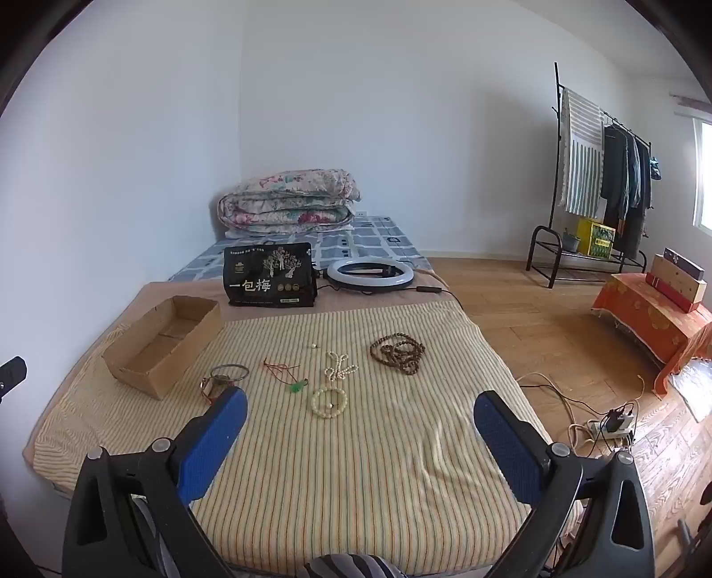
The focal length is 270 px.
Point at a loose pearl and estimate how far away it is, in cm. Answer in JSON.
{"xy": [313, 346], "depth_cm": 51.6}
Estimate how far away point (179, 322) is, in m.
0.570
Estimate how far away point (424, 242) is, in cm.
193.9
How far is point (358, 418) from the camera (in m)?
0.375
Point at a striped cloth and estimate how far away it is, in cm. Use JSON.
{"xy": [356, 444], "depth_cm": 33.2}
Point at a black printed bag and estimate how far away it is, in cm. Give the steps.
Pixel: (271, 275)
Edge pixels: (268, 244), (270, 307)
Apparent span = √((270 − 268)² + (307 − 244)²) = 63 px
Real span ≈ 15.6 cm
Depth = focal length × real span / apparent span = 270 × 15.6 / 63 = 66.9 cm
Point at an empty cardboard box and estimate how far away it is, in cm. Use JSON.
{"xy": [164, 344], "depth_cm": 49.4}
